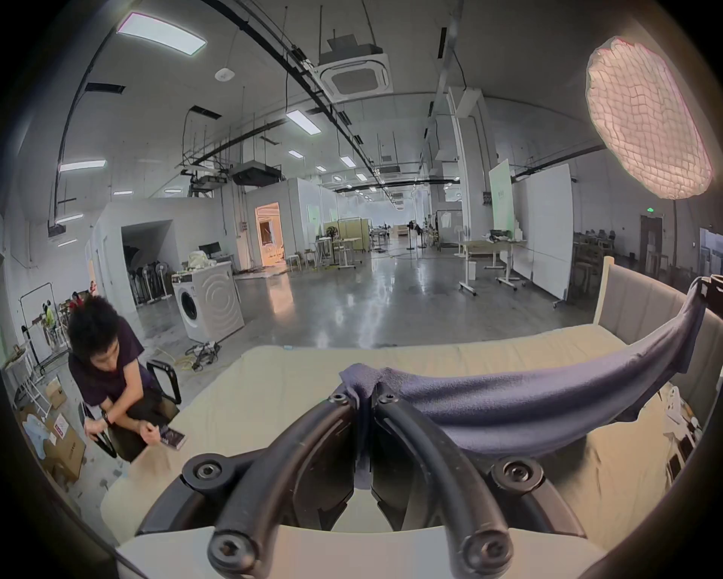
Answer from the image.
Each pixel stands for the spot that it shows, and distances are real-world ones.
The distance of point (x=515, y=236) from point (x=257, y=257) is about 738 cm.
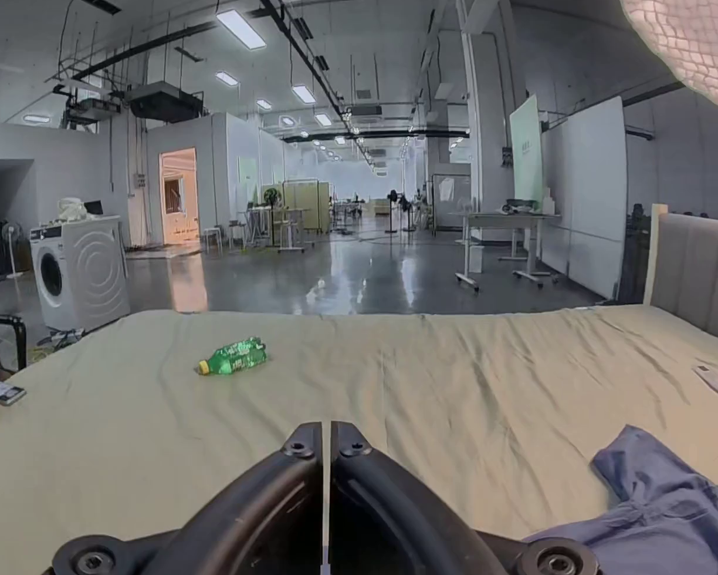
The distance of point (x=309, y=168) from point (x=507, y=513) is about 768 cm.
